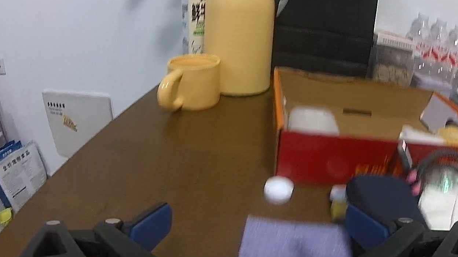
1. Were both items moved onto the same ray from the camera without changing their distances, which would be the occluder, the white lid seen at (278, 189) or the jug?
the white lid
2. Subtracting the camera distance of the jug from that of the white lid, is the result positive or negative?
negative
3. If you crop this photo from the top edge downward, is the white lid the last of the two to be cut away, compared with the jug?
yes
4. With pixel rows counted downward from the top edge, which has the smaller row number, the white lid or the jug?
the jug
